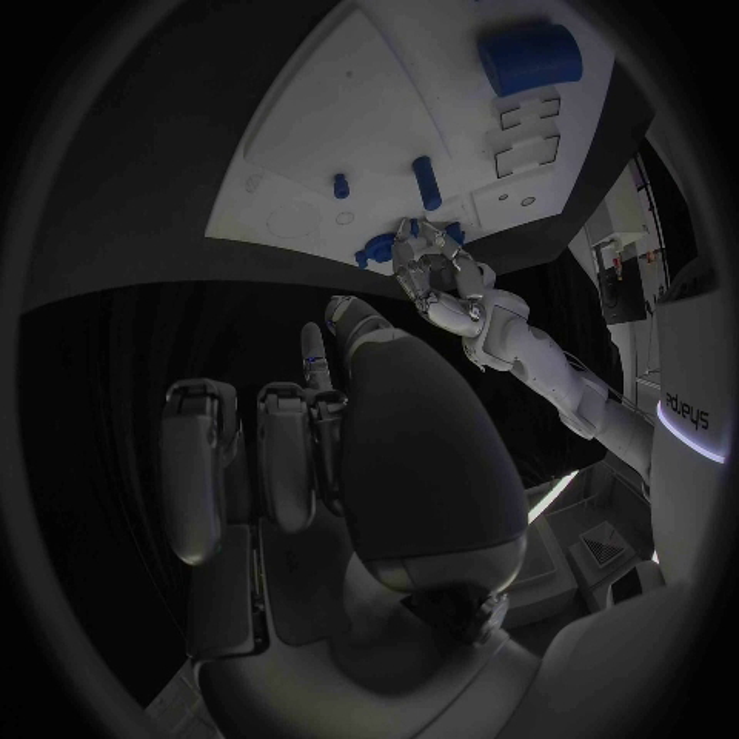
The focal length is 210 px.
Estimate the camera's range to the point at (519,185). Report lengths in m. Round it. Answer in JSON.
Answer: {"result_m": 0.17}
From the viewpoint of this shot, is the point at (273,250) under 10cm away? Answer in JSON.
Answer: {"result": false}
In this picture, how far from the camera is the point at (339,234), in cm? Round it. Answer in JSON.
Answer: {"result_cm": 26}
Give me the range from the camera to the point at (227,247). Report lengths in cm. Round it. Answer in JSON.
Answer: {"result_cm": 21}
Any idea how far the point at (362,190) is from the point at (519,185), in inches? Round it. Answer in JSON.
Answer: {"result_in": 8}
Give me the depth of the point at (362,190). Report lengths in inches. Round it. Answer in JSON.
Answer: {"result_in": 7}
